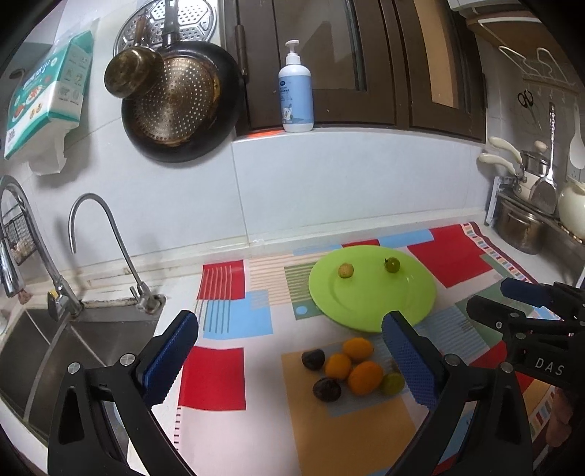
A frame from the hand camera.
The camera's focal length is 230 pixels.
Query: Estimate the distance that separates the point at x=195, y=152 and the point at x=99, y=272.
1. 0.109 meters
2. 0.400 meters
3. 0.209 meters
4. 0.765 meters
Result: 2
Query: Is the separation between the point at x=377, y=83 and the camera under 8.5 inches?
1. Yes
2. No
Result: 2
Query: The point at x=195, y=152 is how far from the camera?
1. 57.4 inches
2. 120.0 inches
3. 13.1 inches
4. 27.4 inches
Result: 3
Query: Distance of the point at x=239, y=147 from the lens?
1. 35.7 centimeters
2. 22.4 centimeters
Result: 1
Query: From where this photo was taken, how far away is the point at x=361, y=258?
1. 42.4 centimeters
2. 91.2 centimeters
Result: 1
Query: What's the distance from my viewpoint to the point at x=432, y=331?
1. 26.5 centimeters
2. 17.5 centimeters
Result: 1
